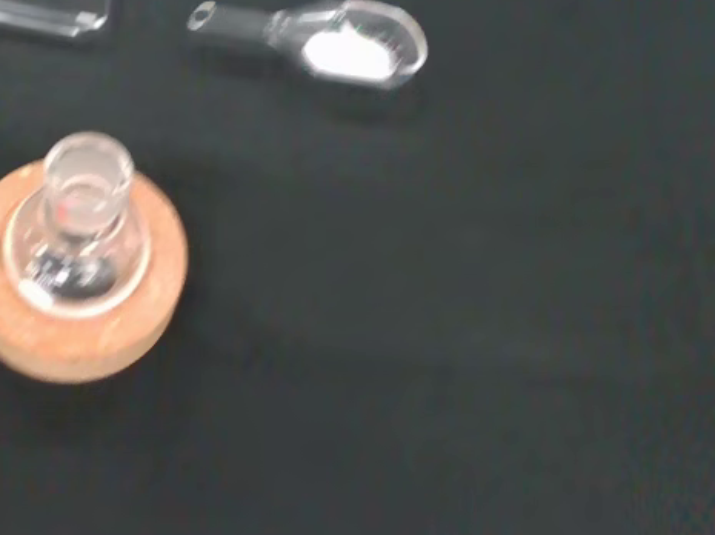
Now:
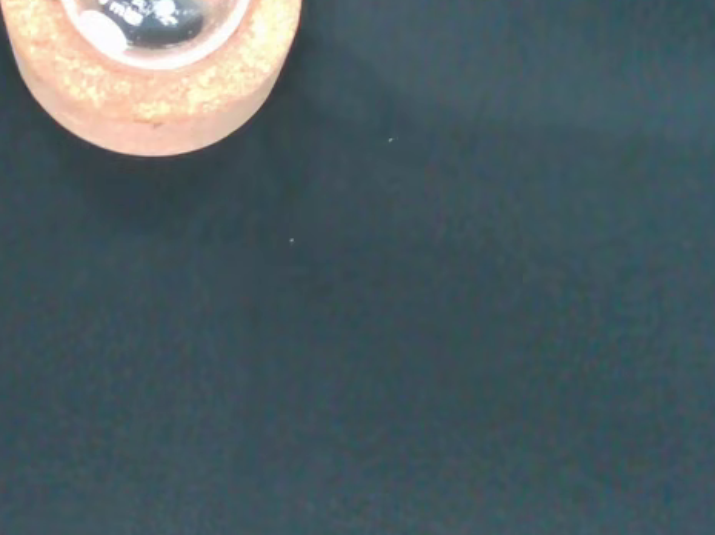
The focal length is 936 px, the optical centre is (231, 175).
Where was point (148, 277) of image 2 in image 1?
[66, 482]
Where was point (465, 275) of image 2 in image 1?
[315, 474]
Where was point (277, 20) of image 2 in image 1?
[168, 280]
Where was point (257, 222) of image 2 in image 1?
[153, 434]
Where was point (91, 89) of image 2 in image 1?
[27, 334]
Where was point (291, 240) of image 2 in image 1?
[180, 448]
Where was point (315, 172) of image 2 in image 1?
[199, 393]
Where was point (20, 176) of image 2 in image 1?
out of view
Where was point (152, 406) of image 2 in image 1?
out of view
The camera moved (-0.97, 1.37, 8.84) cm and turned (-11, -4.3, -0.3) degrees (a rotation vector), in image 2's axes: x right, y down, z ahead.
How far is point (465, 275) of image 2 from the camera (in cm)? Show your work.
Same point in image 1: (315, 474)
Lens distortion: small
With the camera's turn undone = (315, 474) rotated by (11, 4.3, 0.3) degrees = (381, 288)
Disparity in x = 381 - 465 = -84 px
Pixels from centre = 381 - 231 = 150 px
Depth = (focal length * move right - pixels from centre * move ahead) / disparity = (936 * (-0.97) - 150 * 8.84) / (-84) = (-907.92 - 1326) / (-84) = -2233.92 / (-84) = 26.6 cm
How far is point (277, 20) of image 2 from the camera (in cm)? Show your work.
Same point in image 1: (168, 280)
Lens distortion: small
With the camera's turn undone = (168, 280) rotated by (11, 4.3, 0.3) degrees = (239, 99)
Disparity in y = 99 - 20 = 79 px
Pixels from centre = 99 - 175 = -76 px
Depth = (focal length * move down - pixels from centre * move ahead) / disparity = (936 * 1.37 - (-76) * 8.84) / 79 = (1282.32 - (-671.84)) / 79 = 1954.16 / 79 = 24.7 cm
